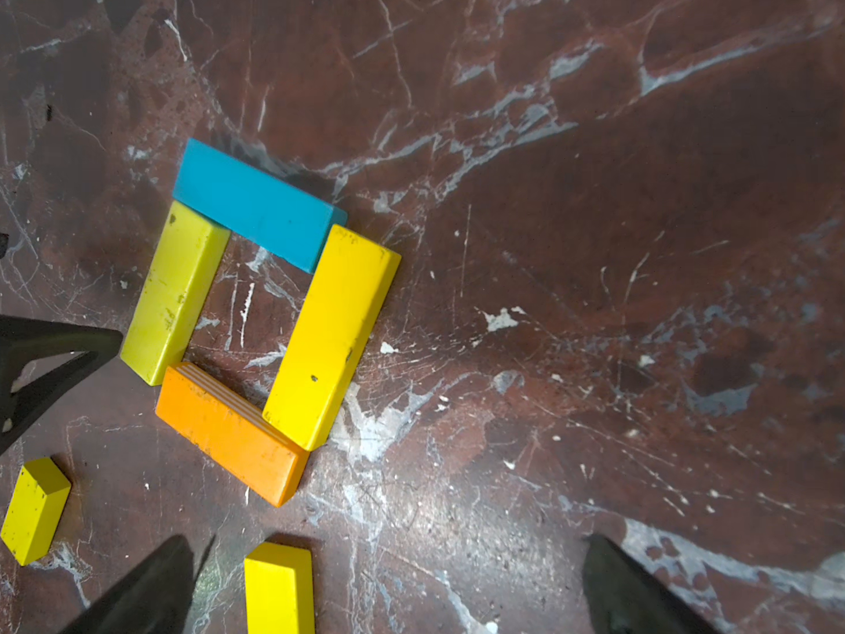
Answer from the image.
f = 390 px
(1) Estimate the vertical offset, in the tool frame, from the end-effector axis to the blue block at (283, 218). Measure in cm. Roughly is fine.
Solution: up: 5
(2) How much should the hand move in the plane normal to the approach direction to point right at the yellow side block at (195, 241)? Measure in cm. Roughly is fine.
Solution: left: 10, up: 4
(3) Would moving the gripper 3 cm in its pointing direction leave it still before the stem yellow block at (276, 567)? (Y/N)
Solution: Y.
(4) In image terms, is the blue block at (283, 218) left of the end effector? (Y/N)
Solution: Y.
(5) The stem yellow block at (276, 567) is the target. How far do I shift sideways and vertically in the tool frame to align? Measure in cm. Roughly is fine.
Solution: left: 5, down: 9
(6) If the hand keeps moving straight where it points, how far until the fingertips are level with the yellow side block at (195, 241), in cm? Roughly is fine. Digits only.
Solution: 13
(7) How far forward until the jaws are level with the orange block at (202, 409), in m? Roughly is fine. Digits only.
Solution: 0.10
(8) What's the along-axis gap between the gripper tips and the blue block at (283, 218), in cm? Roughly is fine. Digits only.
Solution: 11
